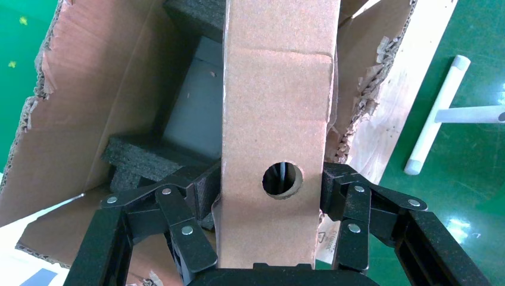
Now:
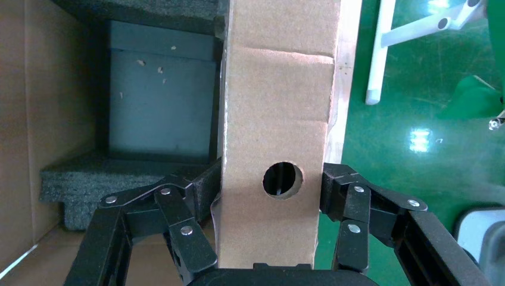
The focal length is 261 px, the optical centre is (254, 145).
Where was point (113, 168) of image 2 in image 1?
[162, 153]
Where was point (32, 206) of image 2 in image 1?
[94, 161]
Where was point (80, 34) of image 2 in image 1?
[174, 40]
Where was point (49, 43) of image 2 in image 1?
[152, 42]
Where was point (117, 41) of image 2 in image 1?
[200, 52]
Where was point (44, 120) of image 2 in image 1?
[126, 98]
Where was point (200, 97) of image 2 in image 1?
hidden
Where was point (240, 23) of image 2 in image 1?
moved
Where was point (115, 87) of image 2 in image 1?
[185, 88]
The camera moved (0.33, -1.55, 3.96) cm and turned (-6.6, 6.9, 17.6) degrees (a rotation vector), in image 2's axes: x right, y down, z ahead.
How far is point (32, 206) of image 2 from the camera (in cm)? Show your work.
In image 1: (94, 161)
Lens distortion: small
Corrected for the turn = (94, 161) rotated by (6.6, -6.9, -17.6) degrees = (59, 188)
Shift in x = 59 − 32 = 27 px
Pixels from centre = 59 − 254 = -195 px
Depth = (focal length × move right − pixels from centre × move ahead) / shift = (261 × 0.33 − (-195) × 3.96) / 27 = (86.13 − (-772.2)) / 27 = 858.33 / 27 = 31.8 cm
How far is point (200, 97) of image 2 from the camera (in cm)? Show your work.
In image 1: hidden, so can't triangulate
Depth by eye ≈ 43.6 cm
